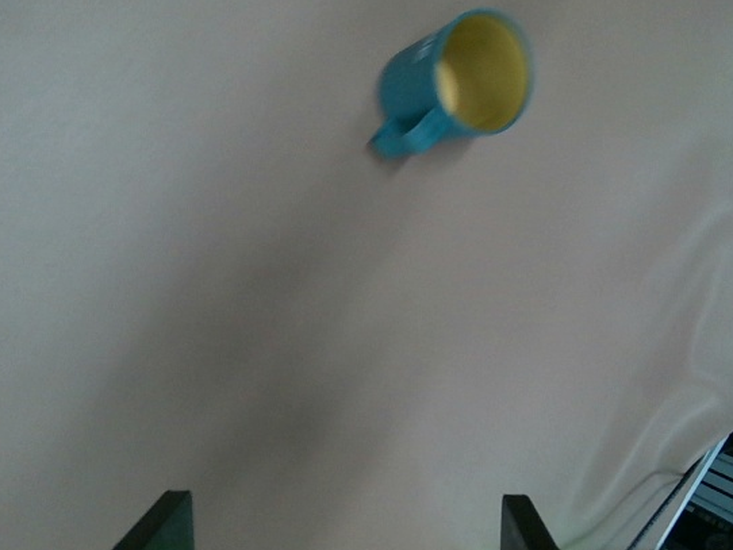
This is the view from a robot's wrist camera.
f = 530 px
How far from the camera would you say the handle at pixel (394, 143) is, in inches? roughly 15.6in
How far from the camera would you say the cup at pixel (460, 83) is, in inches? roughly 16.6in
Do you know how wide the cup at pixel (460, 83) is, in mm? roughly 68mm
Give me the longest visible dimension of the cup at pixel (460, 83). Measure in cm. roughly 11.5cm
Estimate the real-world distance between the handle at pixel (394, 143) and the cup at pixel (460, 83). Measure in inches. roughly 3.2in
